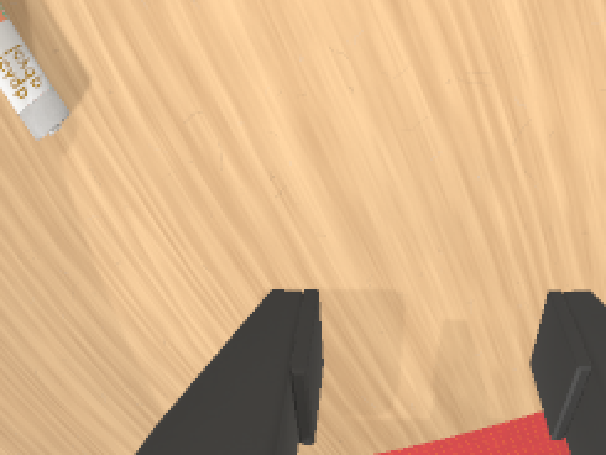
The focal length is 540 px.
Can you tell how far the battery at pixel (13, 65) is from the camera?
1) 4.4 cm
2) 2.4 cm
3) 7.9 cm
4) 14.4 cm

4

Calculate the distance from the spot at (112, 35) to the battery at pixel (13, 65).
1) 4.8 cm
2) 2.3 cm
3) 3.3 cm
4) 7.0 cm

3

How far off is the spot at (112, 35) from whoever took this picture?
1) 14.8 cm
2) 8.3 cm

1

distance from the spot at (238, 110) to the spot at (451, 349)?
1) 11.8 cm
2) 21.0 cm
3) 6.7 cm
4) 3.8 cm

1

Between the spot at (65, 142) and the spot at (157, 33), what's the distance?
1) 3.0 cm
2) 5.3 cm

2

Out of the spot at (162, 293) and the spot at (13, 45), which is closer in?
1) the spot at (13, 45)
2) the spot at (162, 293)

1

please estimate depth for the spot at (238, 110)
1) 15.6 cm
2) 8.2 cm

1

